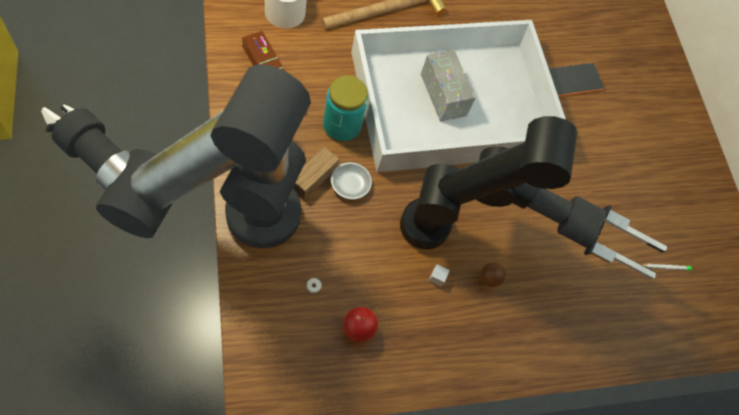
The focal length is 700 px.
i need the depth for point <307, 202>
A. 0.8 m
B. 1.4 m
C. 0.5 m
B.
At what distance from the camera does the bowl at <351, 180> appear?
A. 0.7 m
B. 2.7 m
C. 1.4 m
C.
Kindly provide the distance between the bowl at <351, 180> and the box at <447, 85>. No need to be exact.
0.3 m
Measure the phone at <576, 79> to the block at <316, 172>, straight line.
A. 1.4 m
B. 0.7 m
B.
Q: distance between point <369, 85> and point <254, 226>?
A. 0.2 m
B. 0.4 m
B.
